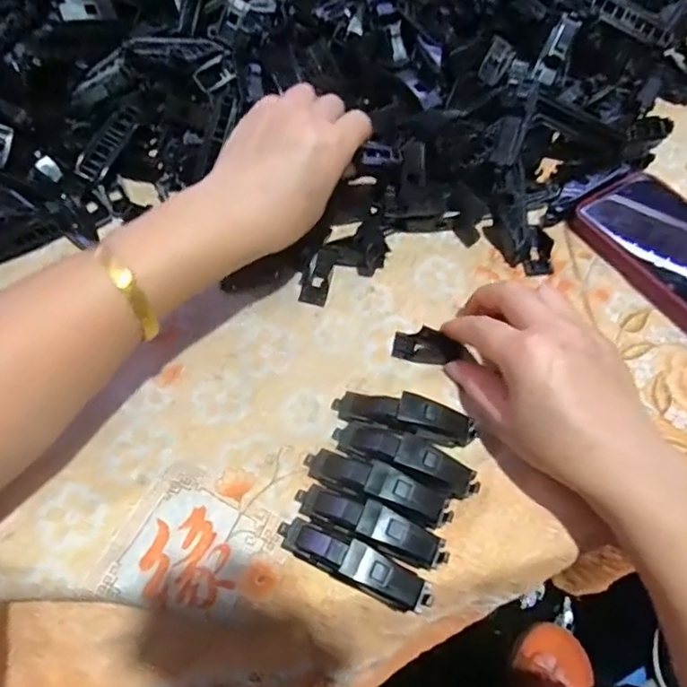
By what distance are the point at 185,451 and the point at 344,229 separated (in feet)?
0.623

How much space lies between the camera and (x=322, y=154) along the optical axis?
11.99 inches

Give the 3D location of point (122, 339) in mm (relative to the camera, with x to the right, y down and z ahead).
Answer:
(-112, -2, 279)

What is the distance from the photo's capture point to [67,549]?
292mm

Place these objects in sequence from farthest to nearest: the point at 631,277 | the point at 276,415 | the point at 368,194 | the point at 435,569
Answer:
the point at 368,194
the point at 631,277
the point at 276,415
the point at 435,569

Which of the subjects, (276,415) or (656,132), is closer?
(276,415)

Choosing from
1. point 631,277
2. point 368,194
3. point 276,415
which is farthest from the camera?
point 368,194

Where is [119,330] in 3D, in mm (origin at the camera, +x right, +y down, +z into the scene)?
(-113, -7, 276)

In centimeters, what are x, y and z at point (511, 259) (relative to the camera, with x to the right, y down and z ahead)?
(11.5, -5.8, 37.7)

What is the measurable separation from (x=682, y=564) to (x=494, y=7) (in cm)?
39.6

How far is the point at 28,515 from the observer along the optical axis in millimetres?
296

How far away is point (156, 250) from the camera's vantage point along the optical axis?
278mm

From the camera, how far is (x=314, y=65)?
1.411ft

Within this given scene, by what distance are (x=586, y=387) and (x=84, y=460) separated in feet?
0.901

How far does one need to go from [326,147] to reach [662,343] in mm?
242

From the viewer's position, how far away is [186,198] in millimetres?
296

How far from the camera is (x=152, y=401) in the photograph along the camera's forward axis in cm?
33.7

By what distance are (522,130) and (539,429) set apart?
221 mm

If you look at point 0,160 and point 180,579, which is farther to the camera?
point 0,160

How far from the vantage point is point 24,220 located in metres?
0.393

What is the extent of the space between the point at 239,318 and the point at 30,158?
227 mm

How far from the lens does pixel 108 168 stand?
0.412 m

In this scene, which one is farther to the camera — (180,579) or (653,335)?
(653,335)
